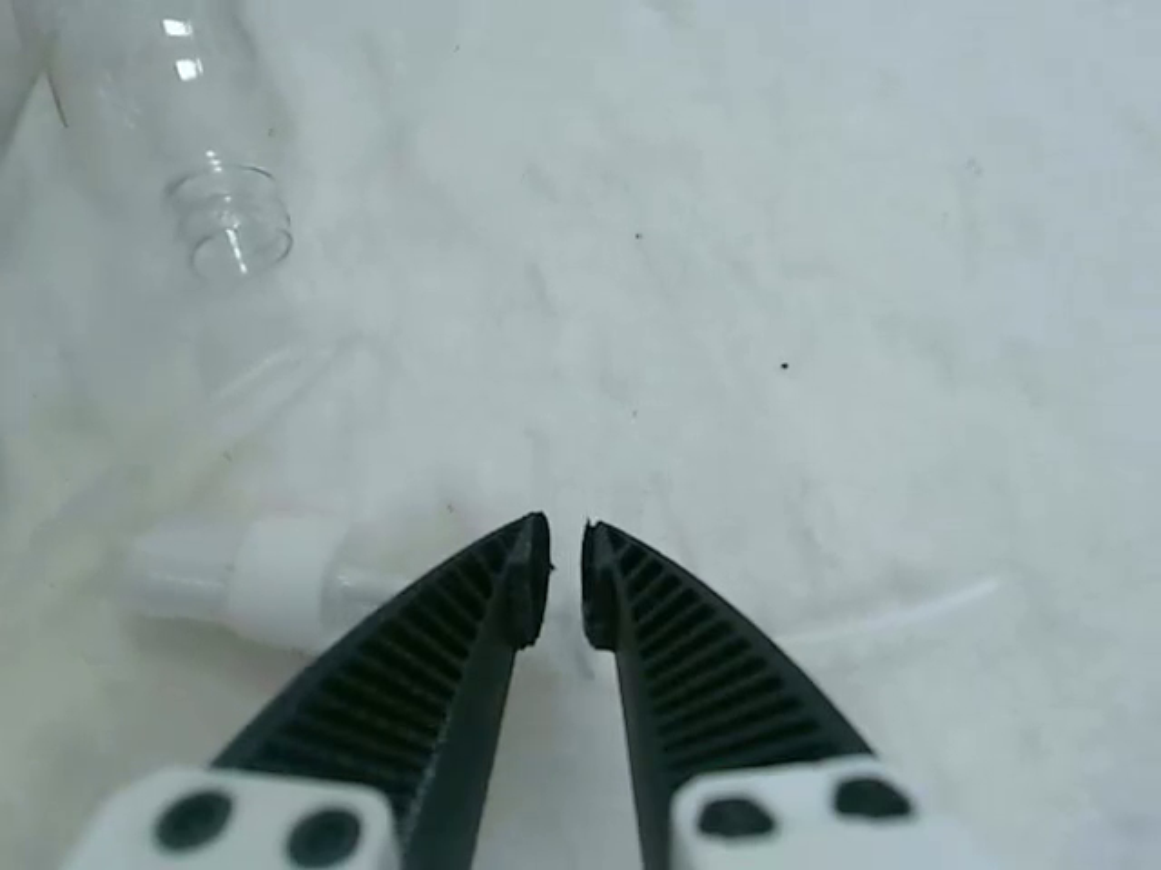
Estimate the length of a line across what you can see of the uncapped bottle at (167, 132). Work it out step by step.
Real size ≈ 4.4 cm
Opposite edges: (84, 163), (275, 94)
Size in pixels = √((275 - 84)² + (163 - 94)²) = 203 px
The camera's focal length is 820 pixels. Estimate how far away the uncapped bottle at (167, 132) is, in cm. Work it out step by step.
Depth = focal length × real size / size in pixels = 820 × 4.4 / 203 = 17.8 cm
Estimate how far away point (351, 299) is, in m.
0.17
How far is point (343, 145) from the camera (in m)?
0.17
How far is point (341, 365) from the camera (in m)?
0.17
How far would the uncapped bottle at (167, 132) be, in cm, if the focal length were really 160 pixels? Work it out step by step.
Depth = focal length × real size / size in pixels = 160 × 4.4 / 203 = 3.5 cm
